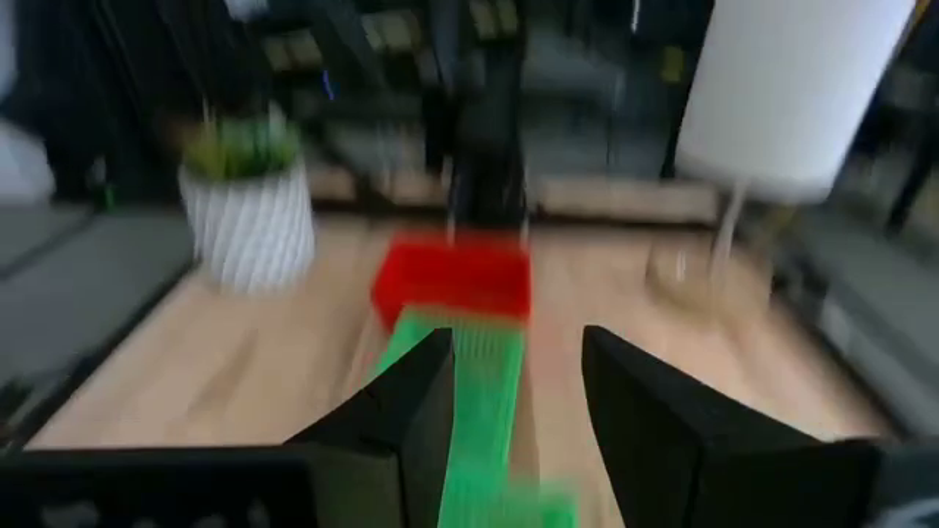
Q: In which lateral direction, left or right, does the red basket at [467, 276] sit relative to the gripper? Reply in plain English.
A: Left, I think.
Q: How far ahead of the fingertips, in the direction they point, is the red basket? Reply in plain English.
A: That'd be 0.419m.
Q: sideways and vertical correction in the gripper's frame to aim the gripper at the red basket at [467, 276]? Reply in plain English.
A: Go 0.024m to the left and 0.151m down.
